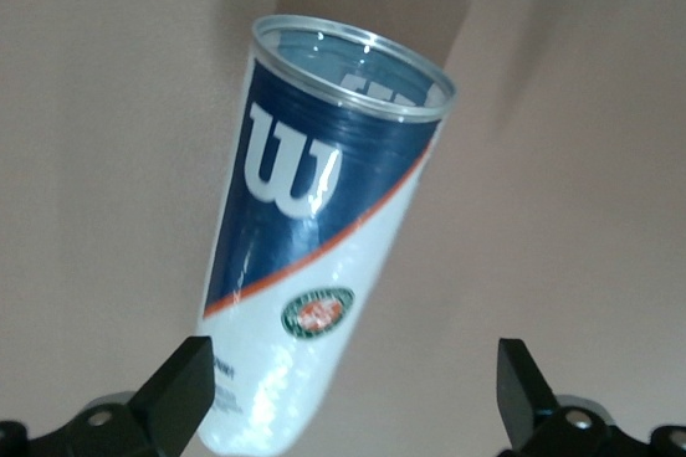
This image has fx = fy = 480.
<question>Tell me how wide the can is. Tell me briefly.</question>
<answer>To fit around the can, the fingers should spread 6.4 centimeters.</answer>
